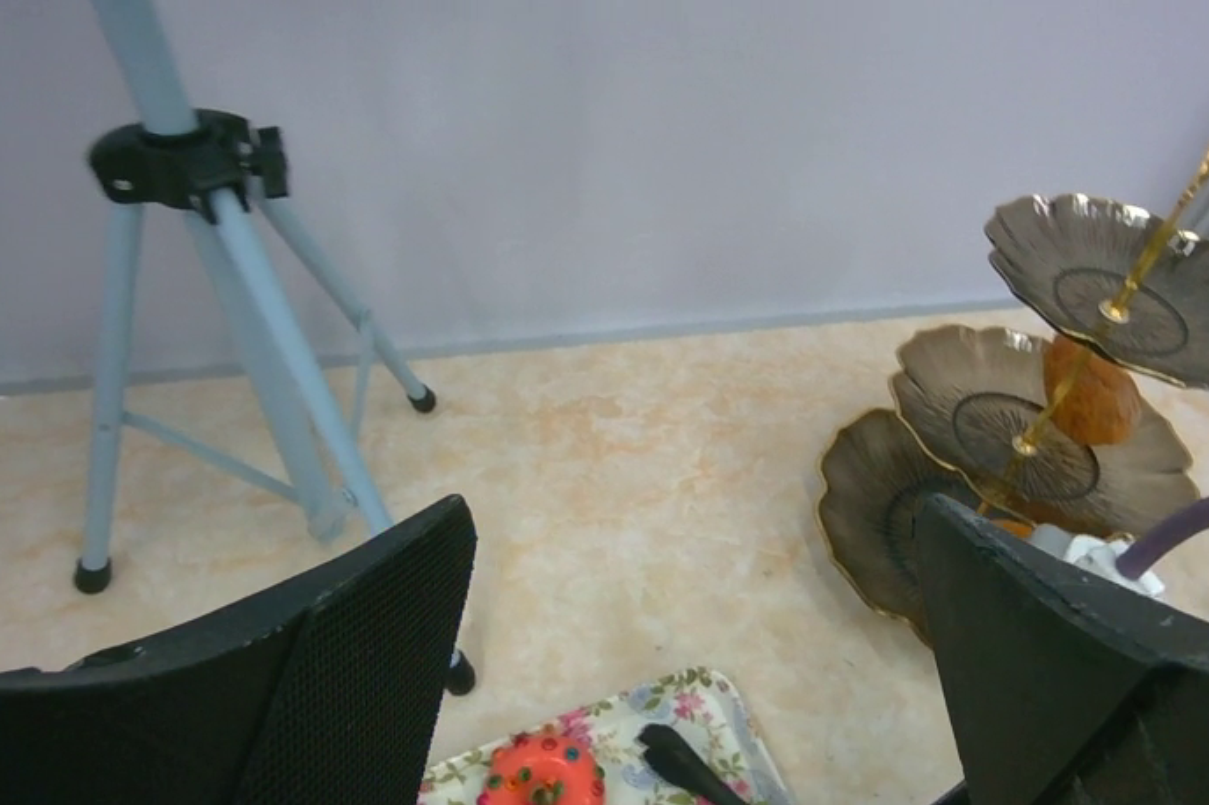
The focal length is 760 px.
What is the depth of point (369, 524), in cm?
39.3
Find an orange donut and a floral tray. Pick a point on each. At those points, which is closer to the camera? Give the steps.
Orange donut: pixel (542, 793), depth ≈ 40.8 cm
Floral tray: pixel (693, 700), depth ≈ 48.1 cm
Depths: 40.8 < 48.1
Answer: orange donut
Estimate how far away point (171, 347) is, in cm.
62.0
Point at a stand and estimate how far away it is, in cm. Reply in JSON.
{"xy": [190, 160], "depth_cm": 30.0}
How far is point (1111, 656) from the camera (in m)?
0.078
